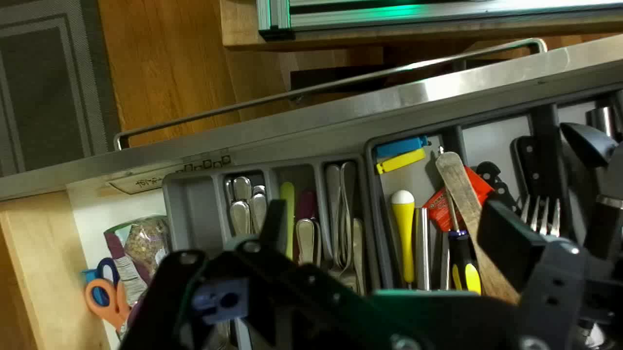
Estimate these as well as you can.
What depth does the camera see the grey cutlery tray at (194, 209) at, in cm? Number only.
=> 46.4
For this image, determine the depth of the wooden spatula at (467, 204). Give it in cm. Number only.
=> 41.4
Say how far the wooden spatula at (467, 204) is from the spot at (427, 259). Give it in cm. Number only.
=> 8.1
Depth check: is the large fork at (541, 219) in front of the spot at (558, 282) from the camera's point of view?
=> no
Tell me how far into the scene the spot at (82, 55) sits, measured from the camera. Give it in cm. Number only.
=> 127.8
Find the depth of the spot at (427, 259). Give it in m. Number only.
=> 0.427
